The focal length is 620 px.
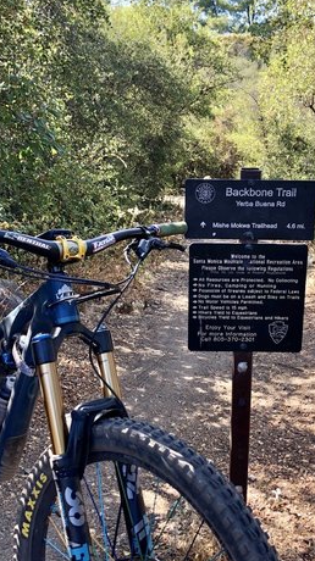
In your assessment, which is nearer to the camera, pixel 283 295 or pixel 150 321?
pixel 283 295

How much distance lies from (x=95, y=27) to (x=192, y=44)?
9.77 meters

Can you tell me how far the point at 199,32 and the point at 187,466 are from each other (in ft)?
60.3

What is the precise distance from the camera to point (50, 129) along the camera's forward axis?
4580 millimetres

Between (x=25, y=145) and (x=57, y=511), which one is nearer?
(x=57, y=511)

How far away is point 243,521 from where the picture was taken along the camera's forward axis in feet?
4.64

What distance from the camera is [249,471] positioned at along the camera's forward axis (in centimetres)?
346

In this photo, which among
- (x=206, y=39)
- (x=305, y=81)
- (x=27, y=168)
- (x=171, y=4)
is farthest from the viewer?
(x=206, y=39)

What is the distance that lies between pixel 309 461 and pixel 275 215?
1658mm

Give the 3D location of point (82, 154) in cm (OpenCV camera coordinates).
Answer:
(-86, -145, 715)

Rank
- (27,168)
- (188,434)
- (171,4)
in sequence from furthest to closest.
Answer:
(171,4) > (27,168) > (188,434)

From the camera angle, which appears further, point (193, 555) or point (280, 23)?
point (280, 23)

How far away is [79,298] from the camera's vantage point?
1.66 meters

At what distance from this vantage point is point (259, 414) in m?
4.30

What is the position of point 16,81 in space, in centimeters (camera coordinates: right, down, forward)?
(-99, -140, 436)

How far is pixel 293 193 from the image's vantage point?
2.61m

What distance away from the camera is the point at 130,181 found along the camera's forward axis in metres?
12.0

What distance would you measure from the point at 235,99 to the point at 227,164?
2481mm

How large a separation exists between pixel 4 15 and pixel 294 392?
3.62m

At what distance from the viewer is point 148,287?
27.3 feet

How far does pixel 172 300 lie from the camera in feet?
25.8

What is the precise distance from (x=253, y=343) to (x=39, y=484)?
1256 mm

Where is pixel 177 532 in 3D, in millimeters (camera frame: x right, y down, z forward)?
(90, 1121, 2747)
